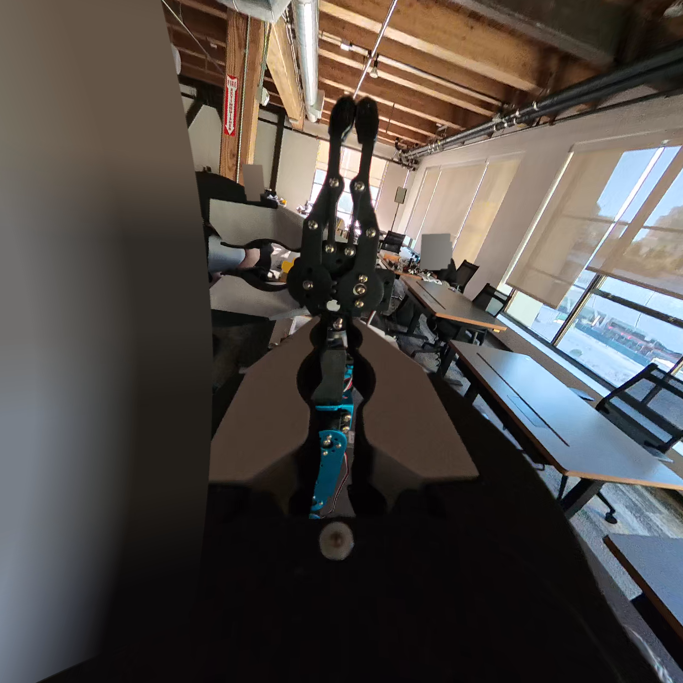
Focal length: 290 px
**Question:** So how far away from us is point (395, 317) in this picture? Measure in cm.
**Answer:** About 411.1 centimetres

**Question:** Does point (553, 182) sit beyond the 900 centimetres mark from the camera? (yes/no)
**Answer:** No

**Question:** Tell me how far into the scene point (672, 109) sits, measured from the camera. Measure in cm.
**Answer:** About 280.1 centimetres

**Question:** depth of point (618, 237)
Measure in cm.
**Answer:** About 331.2 centimetres

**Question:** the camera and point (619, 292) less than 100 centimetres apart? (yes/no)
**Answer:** No

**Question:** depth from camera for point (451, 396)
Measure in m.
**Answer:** About 0.086 metres

